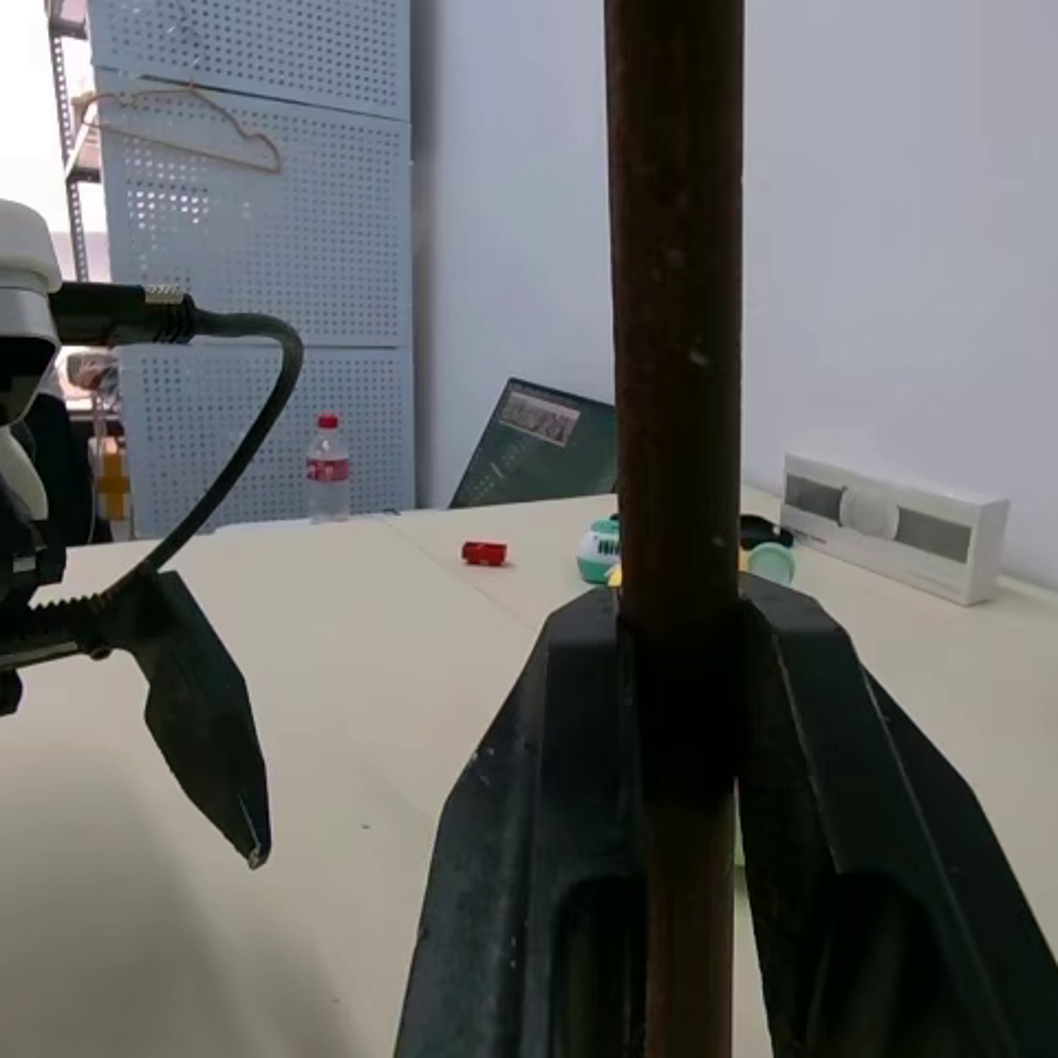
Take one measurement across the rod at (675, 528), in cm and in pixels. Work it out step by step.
Physical span ~ 1.1 cm
Edges: (622, 528), (737, 528)
Apparent span = 737 - 622 = 115 px
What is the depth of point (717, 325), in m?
0.08
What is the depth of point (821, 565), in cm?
71.9
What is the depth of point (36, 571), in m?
0.19
